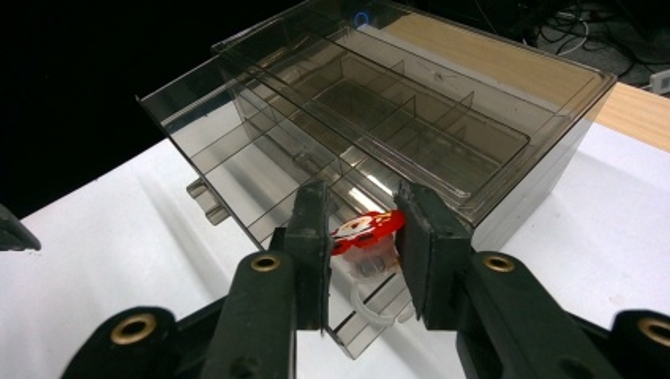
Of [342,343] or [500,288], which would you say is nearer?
[500,288]

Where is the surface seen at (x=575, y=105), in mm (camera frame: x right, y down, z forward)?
(122, -42, 172)

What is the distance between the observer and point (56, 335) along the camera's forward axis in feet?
0.807

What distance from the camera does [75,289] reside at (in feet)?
0.879

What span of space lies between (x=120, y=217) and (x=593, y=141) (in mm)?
415

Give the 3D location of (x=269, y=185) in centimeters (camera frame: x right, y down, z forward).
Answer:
(-5.8, -0.3, 30.6)

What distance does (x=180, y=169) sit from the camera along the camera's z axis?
1.104 feet

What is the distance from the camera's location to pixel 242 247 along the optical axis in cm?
27.1

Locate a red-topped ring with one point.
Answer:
(364, 228)

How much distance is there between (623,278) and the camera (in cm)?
21.5

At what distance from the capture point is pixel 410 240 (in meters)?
0.089

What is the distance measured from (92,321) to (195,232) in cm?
9.3

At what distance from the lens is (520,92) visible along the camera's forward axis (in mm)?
222

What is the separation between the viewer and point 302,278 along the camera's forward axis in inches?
2.98

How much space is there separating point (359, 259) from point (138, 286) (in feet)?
0.720

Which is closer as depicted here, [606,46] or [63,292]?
[63,292]

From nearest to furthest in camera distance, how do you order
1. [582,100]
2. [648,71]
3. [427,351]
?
[582,100]
[427,351]
[648,71]

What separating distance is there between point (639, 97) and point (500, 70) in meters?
0.217
